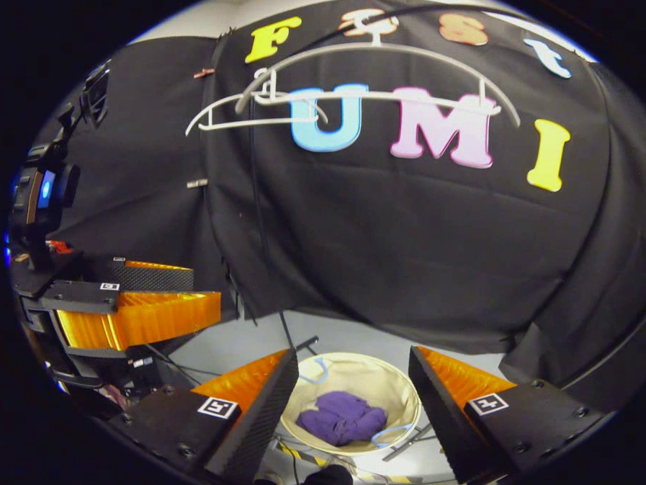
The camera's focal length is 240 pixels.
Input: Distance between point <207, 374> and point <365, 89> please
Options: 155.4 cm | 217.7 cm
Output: 155.4 cm
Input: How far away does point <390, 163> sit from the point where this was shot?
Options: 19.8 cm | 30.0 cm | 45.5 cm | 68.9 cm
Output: 68.9 cm
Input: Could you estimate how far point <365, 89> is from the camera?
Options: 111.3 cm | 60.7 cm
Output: 60.7 cm
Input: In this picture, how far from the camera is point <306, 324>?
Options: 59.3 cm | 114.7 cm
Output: 114.7 cm
